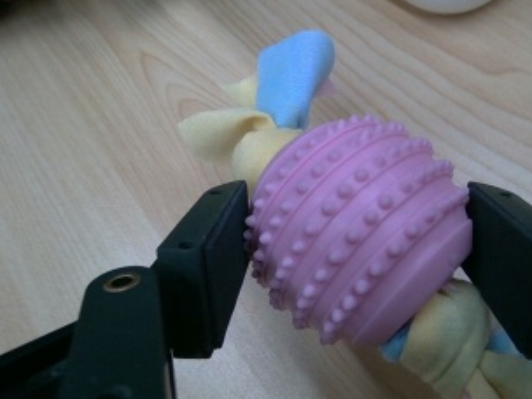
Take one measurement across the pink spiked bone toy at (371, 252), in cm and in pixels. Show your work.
Actual size: about 5.2 cm
Opposite edges: (273, 305), (466, 201)
Size in the image = sqrt((466 - 273)^2 + (305 - 201)^2) = 219 px
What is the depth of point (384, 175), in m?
0.083
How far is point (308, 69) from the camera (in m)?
0.129
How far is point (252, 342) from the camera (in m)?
0.140
